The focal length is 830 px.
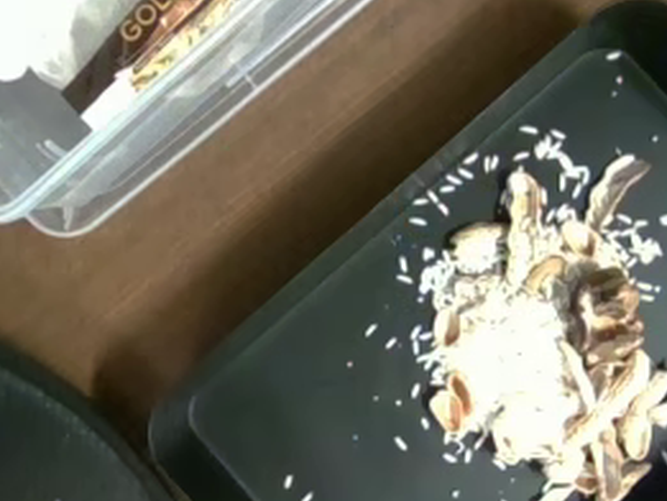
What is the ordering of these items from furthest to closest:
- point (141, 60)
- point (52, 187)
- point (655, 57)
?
point (655, 57) → point (141, 60) → point (52, 187)

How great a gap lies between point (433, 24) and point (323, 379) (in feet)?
0.538

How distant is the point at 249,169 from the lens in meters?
0.377

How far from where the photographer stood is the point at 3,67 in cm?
34.1

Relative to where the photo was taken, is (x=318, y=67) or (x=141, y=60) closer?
(x=141, y=60)

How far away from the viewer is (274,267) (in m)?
0.377

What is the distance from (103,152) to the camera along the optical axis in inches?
11.82

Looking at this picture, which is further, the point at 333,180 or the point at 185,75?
the point at 333,180

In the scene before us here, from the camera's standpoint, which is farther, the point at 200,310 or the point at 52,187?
the point at 200,310

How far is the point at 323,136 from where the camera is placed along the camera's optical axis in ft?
1.235

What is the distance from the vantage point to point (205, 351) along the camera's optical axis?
378 millimetres

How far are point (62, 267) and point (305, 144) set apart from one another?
12.7 cm

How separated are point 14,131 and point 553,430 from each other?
0.264 metres

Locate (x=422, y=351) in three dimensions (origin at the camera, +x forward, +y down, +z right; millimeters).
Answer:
(372, 45, 38)

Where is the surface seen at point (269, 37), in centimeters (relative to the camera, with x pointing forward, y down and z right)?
(36.5, -9.3, -2.9)

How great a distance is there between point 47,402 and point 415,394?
16.9cm

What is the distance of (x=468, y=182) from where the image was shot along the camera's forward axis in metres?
0.371

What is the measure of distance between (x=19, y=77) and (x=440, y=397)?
235mm

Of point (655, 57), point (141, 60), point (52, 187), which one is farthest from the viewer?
point (655, 57)

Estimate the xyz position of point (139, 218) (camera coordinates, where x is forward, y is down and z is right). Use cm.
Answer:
(37.7, -1.5, -9.0)

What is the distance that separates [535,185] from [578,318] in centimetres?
5.9

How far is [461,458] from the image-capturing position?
14.65 inches

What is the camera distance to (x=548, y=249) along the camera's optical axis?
0.366 m
